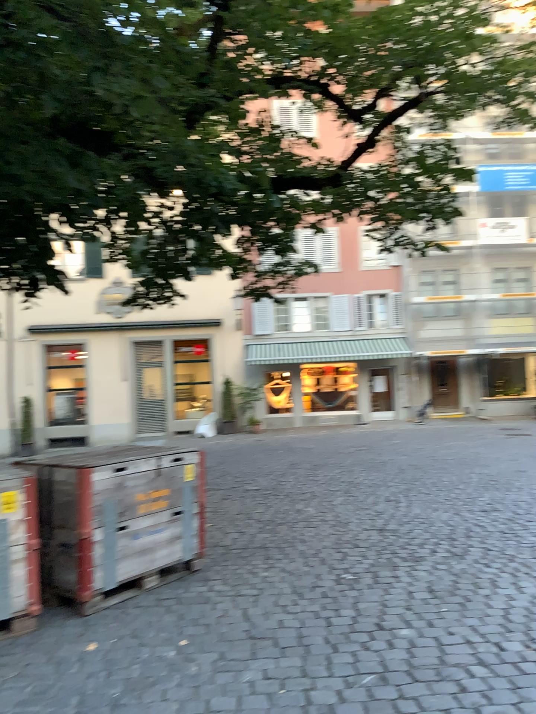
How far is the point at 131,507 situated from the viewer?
415cm

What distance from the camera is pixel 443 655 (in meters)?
3.10

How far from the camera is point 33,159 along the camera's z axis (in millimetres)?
4000

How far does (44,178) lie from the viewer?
14.1 ft

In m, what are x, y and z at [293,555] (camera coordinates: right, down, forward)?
(0.21, 1.66, 4.82)

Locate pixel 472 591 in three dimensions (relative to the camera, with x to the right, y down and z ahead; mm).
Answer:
(1362, 1610, 3963)

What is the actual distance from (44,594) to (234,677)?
174 cm

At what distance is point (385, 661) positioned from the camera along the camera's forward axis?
120 inches

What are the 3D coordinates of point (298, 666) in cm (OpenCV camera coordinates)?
(16, 161, 301)

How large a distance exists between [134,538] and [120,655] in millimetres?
1035

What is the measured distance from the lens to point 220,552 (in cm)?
494

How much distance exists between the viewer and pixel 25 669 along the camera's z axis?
307 centimetres

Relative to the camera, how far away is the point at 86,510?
155 inches

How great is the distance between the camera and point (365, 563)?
15.0ft
